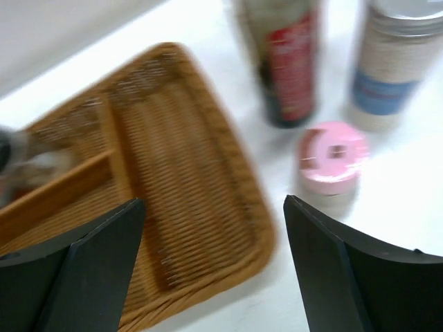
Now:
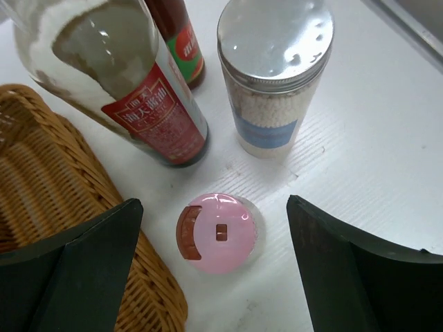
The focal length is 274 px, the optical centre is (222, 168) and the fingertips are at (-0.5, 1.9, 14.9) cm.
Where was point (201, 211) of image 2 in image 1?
[327, 133]
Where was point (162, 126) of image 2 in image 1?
[292, 70]
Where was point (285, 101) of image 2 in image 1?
[412, 49]
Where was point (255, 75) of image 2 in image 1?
[397, 16]
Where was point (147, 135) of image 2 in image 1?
[279, 74]
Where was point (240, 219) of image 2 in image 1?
[357, 145]
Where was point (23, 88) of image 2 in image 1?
[178, 45]
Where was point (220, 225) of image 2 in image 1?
[339, 146]
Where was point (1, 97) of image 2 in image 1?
[157, 53]
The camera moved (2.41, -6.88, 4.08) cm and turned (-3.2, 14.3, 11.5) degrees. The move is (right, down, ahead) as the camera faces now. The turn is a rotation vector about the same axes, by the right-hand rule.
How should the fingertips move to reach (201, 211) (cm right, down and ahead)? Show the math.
In image 1: (327, 133)
Lens distortion: small
Without the rotation = (327, 133) rotated by (3.2, -14.3, -11.5) degrees = (245, 107)
Disparity in y = 107 - 211 = -104 px
Pixels from centre = 107 - 168 = -61 px
Depth = (focal length * move down - pixels from centre * move ahead) / disparity = (274 * (-6.88) - (-61) * 4.08) / (-104) = (-1885.12 - (-248.88)) / (-104) = -1636.24 / (-104) = 15.7 cm
Right of the camera = (x - centre x) * depth / focal length = (201 - 222) * 15.7 / 274 = -1.2 cm
Down from the camera = (y - centre y) * depth / focal length = (211 - 168) * 15.7 / 274 = 2.5 cm
From the fingertips = (right, down, depth) - fingertips = (-1.2, 2.5, 15.7) - (-0.5, 1.9, 14.9) = (-0.7, 0.6, 0.8) cm
Would the fingertips close on that exact spot? maybe
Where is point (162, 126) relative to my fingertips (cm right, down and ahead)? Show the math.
In image 1: (292, 70)
Lens distortion: small
Without the rotation = (292, 70) rotated by (3.2, -14.3, -11.5) degrees = (201, 50)
Disparity in y = 50 - 126 = -76 px
Pixels from centre = 50 - 168 = -118 px
Depth = (focal length * move down - pixels from centre * move ahead) / disparity = (274 * (-6.88) - (-118) * 4.08) / (-76) = (-1885.12 - (-481.44)) / (-76) = -1403.68 / (-76) = 18.5 cm
Right of the camera = (x - centre x) * depth / focal length = (162 - 222) * 18.5 / 274 = -4.1 cm
Down from the camera = (y - centre y) * depth / focal length = (126 - 168) * 18.5 / 274 = -2.8 cm
From the fingertips = (right, down, depth) - fingertips = (-4.1, -2.8, 18.5) - (-0.5, 1.9, 14.9) = (-3.6, -4.7, 3.6) cm
Would the fingertips close on that exact spot? no
